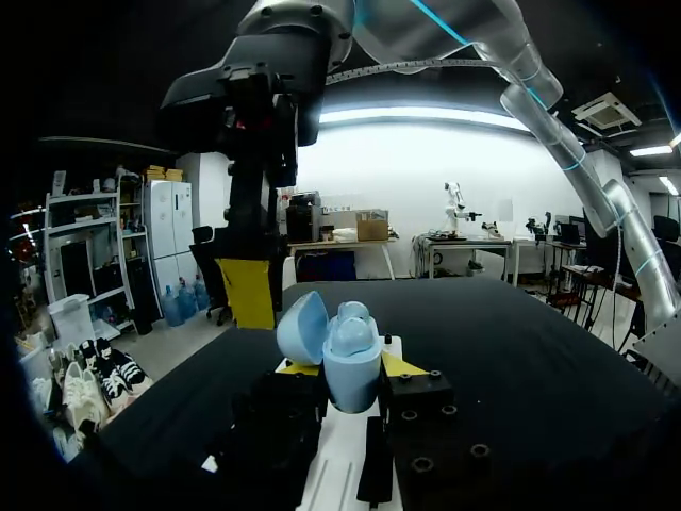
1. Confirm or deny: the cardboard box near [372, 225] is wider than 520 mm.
No
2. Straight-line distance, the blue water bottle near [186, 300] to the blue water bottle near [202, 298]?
295 mm
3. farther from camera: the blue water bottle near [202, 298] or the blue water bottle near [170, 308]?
The blue water bottle near [202, 298]
